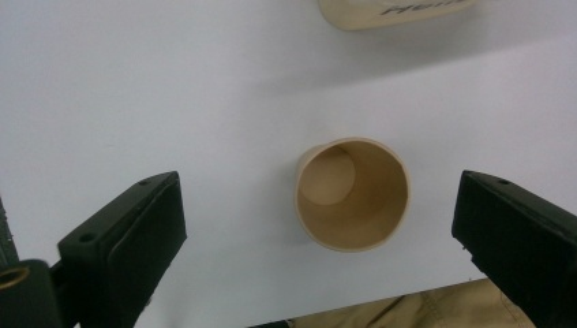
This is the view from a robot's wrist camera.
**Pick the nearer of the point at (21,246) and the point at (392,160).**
the point at (392,160)

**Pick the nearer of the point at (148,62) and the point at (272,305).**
the point at (148,62)

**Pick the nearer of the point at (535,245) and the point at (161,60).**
the point at (535,245)

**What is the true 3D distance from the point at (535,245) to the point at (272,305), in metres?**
0.251 m

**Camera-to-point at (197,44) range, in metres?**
0.236 m

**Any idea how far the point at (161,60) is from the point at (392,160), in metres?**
0.192 m

